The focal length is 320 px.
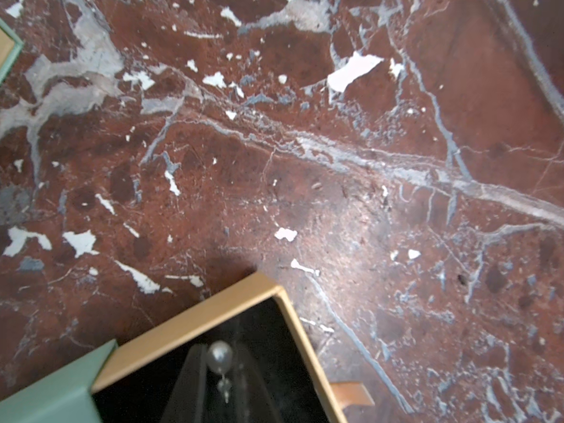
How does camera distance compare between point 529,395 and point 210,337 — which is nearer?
point 210,337

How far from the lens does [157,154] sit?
12.3 centimetres

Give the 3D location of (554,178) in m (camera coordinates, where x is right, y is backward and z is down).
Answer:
(0.120, -0.172, -0.015)

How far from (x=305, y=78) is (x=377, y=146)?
0.042m

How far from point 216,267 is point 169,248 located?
20mm

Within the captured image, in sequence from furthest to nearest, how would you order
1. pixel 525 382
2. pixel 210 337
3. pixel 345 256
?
pixel 525 382
pixel 345 256
pixel 210 337

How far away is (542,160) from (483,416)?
0.353 feet

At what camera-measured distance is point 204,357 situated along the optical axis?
0.294ft

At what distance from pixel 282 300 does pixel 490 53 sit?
0.150 meters

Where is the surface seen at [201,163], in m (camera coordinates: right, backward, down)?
(-0.034, -0.128, -0.019)

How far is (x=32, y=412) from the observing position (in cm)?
8.2

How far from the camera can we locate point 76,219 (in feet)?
0.374

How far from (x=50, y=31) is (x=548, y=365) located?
0.248m

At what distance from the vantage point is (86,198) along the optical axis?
4.53 inches

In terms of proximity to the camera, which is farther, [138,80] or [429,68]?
[429,68]

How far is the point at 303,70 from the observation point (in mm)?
141

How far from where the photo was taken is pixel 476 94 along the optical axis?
16.4cm

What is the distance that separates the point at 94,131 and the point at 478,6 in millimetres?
184

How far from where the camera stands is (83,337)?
0.114 meters

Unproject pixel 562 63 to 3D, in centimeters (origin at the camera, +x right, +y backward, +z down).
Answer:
(13.0, -17.7, -6.7)

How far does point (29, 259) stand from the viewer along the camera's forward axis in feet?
0.358

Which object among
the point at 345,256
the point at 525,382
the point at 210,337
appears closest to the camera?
the point at 210,337
